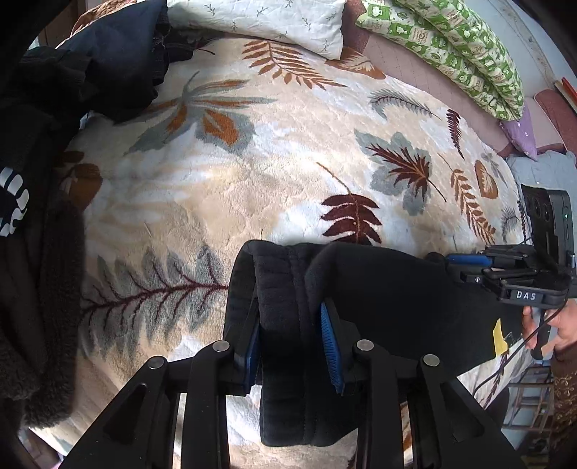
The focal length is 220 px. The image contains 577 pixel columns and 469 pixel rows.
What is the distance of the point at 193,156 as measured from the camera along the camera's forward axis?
160 millimetres

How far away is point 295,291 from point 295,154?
0.138 metres

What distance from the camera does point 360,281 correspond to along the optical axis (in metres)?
0.147

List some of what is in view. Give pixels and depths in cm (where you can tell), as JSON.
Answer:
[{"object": "green patterned pillow", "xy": [454, 43]}, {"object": "white pillow", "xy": [260, 18]}, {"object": "leaf-patterned blanket", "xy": [252, 173], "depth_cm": 17.0}]

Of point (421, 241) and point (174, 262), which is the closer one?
point (174, 262)

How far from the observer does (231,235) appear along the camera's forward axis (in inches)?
6.08

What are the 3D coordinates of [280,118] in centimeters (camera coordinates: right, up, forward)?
(-1.3, 13.5, 20.6)

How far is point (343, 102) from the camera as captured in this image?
25.6 cm

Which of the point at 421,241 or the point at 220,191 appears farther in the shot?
the point at 421,241

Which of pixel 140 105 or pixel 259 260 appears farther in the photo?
pixel 140 105

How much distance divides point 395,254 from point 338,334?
11.9 centimetres

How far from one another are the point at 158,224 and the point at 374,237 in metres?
0.183

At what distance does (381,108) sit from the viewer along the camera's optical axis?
0.930 feet

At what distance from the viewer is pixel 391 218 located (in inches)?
8.25

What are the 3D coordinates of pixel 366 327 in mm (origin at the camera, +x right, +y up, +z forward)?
(52, -56, 141)

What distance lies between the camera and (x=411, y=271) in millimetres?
180

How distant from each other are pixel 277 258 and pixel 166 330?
0.089m

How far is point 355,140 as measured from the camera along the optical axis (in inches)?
9.20
